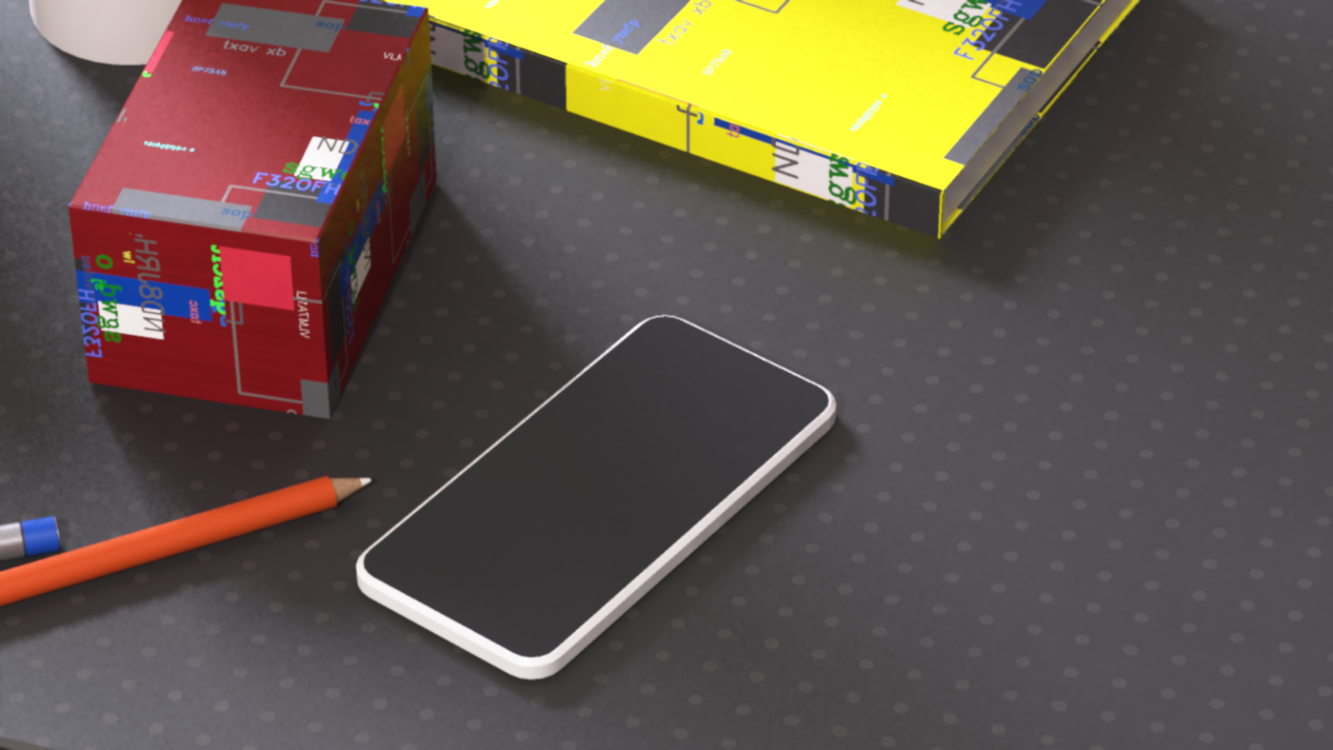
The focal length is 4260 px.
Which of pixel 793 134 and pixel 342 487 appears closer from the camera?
pixel 342 487

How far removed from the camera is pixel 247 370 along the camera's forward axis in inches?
51.17

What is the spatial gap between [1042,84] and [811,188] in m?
0.090

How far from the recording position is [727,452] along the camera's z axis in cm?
128.1

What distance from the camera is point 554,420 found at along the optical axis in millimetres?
1293

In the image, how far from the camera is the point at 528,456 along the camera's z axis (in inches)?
50.39

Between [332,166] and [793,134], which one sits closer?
[332,166]

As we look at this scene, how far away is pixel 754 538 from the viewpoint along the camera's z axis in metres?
1.264

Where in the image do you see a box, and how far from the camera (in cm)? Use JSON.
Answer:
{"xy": [256, 200], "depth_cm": 127.5}

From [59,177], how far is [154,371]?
4.64 inches

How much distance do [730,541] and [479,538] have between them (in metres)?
0.075

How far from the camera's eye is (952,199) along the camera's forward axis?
137.8cm

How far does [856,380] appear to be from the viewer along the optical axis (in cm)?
131.9

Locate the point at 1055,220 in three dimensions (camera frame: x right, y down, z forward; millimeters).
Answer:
(126, -50, 1380)

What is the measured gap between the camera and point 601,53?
1.418 m

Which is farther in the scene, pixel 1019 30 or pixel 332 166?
pixel 1019 30

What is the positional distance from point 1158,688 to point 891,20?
0.308m

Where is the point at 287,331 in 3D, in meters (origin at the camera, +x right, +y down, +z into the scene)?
(-0.114, -0.013, 1.286)
